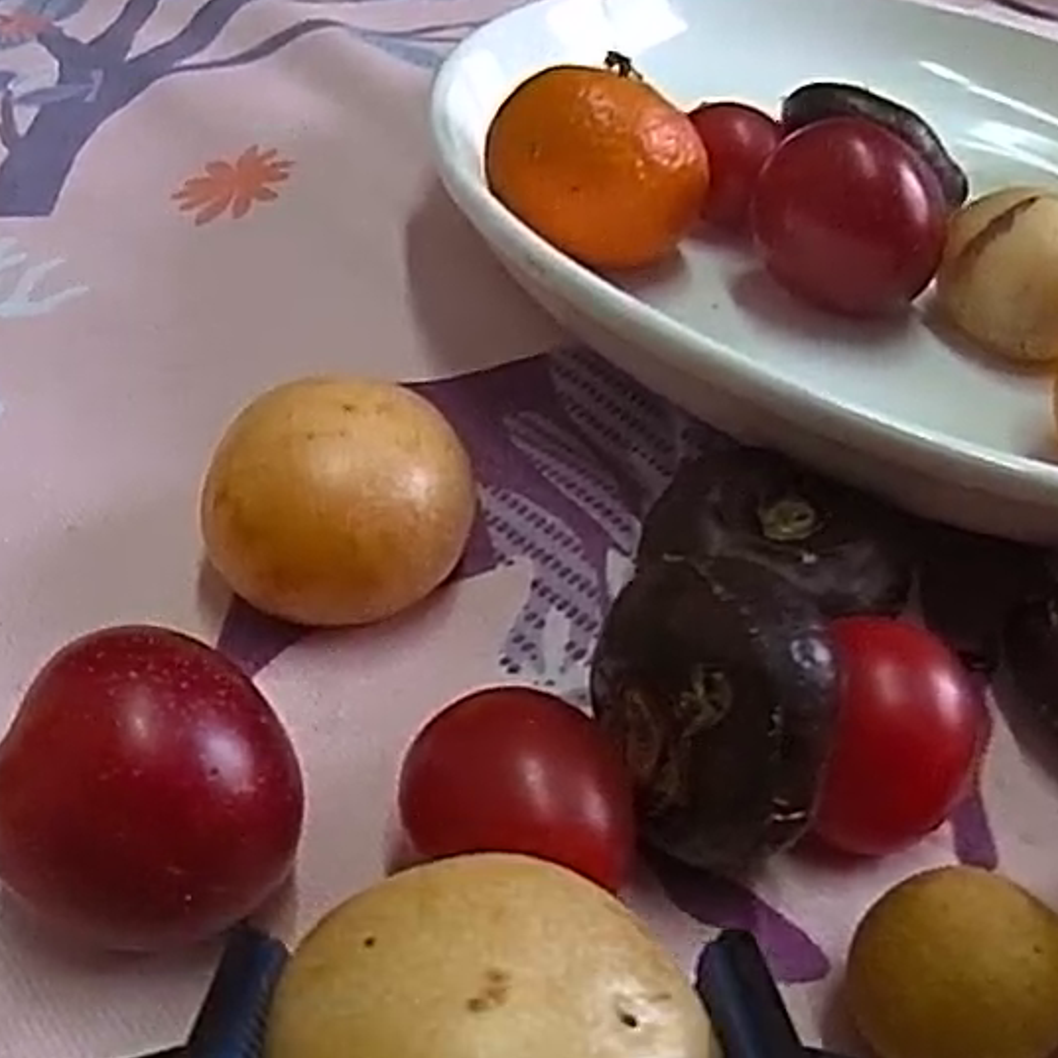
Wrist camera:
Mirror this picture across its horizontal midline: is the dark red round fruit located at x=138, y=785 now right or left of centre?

left

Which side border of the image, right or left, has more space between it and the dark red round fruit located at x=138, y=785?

right

